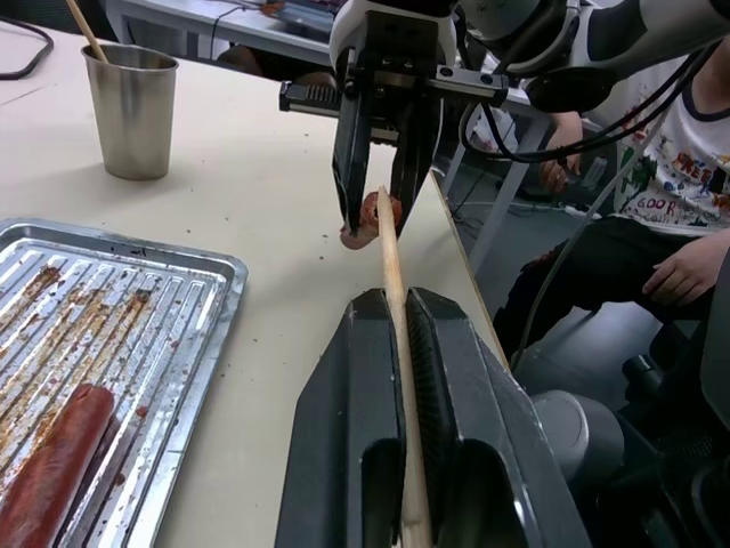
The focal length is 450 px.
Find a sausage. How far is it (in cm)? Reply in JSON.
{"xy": [41, 493], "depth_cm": 14.7}
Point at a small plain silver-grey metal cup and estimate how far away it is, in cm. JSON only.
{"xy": [132, 88], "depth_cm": 31.3}
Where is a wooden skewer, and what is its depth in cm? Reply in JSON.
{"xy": [414, 510], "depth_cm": 6.7}
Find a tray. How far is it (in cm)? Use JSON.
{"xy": [122, 314], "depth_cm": 23.3}
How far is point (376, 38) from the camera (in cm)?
19.9
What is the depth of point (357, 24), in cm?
20.1
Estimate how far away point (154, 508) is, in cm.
15.6
